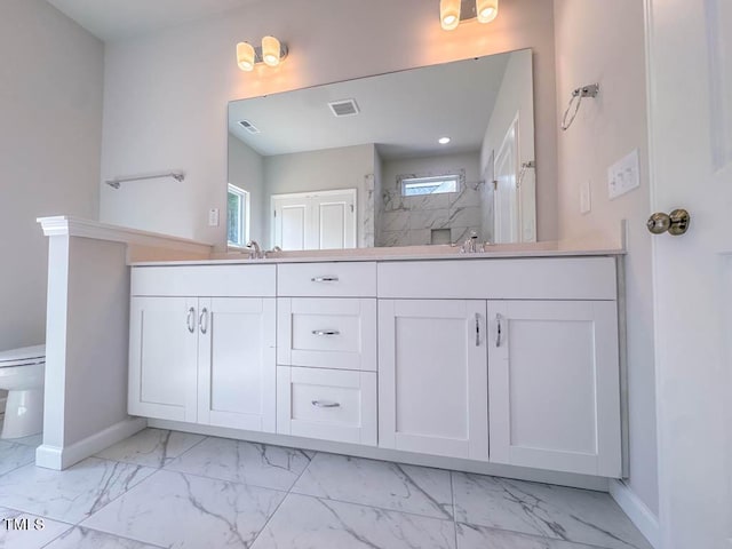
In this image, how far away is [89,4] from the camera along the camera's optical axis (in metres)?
2.07

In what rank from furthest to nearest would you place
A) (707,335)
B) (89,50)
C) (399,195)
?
(89,50), (399,195), (707,335)

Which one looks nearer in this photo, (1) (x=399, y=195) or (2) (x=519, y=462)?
(2) (x=519, y=462)

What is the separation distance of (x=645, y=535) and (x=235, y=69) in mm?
2966

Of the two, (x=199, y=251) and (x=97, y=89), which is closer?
(x=199, y=251)

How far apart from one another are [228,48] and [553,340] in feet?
8.34

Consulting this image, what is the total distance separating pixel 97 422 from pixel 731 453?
7.03 ft

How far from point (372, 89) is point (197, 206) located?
136 cm

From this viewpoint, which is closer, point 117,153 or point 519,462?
point 519,462

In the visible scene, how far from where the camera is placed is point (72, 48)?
2.22 meters

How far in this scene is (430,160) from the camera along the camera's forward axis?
5.78ft

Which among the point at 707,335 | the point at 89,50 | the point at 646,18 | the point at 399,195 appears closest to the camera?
the point at 707,335

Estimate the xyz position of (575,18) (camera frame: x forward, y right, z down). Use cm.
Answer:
(136, 90, -110)

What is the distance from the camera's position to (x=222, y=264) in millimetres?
1467

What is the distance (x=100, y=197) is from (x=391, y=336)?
2.54m

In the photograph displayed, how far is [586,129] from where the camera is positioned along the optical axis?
128 cm

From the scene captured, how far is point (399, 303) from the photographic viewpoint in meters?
1.25

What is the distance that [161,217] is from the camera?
2.23 metres

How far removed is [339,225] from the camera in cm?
186

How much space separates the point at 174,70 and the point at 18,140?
104 cm

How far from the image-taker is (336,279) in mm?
1332

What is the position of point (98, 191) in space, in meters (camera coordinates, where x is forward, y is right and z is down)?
(2.38, -2.02, -0.63)

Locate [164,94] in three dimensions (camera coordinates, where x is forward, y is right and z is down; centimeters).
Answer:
(224, -144, -128)
